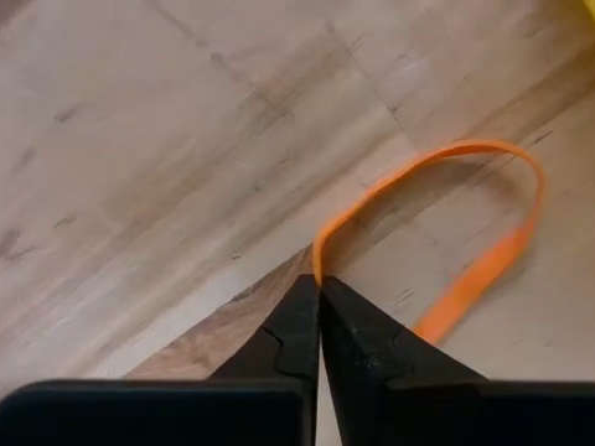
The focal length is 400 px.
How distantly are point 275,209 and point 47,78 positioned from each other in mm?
65

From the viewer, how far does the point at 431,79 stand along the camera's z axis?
0.10 meters

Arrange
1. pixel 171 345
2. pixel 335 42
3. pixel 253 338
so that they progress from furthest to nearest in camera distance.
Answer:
pixel 171 345 → pixel 335 42 → pixel 253 338

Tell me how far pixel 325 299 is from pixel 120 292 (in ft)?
0.20

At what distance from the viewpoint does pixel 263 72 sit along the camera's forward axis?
9.5 cm

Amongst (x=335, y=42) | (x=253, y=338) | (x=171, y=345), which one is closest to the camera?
(x=253, y=338)

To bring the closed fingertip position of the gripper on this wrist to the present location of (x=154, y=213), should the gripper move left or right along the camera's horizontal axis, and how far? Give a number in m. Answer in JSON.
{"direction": "left", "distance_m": 0.043}

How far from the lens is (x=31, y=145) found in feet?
0.33

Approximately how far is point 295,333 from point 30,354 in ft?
0.31

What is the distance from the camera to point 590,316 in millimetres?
114

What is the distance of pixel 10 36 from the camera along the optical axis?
0.302 ft

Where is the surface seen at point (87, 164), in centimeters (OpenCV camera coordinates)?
(-5.4, -1.5, 10.1)

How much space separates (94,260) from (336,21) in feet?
0.29

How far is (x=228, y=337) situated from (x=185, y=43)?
0.259 feet

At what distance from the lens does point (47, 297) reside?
4.38 inches

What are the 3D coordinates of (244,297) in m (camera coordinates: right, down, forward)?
(-0.015, 0.021, 0.112)

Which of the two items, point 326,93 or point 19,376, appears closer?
point 326,93

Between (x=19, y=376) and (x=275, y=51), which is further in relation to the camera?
(x=19, y=376)

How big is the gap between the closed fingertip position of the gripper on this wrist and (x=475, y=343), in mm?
49

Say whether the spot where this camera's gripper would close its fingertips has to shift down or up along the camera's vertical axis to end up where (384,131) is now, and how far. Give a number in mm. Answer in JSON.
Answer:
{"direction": "up", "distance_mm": 42}

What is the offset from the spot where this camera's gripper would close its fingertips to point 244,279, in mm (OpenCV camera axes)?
(-19, -5, 0)

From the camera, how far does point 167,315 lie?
11.3 centimetres

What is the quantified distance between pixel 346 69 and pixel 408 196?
0.04 metres

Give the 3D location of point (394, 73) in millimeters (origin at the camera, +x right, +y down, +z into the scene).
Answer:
(23, -35, 96)

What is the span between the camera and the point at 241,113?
0.321ft

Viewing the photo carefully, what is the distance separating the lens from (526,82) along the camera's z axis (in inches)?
3.80

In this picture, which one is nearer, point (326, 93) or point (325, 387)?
point (326, 93)
